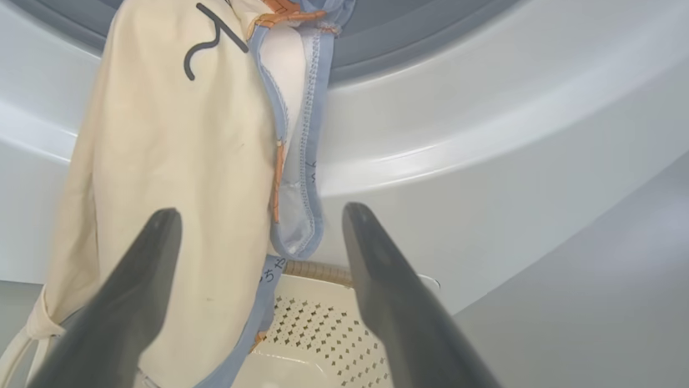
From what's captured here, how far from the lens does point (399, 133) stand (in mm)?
267

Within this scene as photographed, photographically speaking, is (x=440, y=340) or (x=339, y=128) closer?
(x=440, y=340)

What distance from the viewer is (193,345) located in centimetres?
21.4

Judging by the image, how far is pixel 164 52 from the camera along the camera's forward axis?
18.1 cm

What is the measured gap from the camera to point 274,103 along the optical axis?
0.652 feet

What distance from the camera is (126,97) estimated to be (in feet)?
0.60

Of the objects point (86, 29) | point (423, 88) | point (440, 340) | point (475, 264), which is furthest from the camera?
point (475, 264)

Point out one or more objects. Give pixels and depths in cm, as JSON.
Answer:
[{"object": "clothes", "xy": [165, 128], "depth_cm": 19.1}]

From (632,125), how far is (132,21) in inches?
10.94

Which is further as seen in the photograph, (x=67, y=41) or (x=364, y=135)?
(x=364, y=135)

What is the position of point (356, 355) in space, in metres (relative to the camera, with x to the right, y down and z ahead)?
(0.009, 0.144, 0.380)

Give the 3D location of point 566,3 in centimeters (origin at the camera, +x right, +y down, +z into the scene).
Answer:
(10.6, -9.2, 20.9)

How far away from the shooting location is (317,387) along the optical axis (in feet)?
1.35

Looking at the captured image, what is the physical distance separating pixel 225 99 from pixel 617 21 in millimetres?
197

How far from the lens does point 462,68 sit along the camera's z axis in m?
0.23

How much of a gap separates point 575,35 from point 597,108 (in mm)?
43

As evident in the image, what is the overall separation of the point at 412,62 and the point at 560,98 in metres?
0.08

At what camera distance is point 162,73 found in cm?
18.3
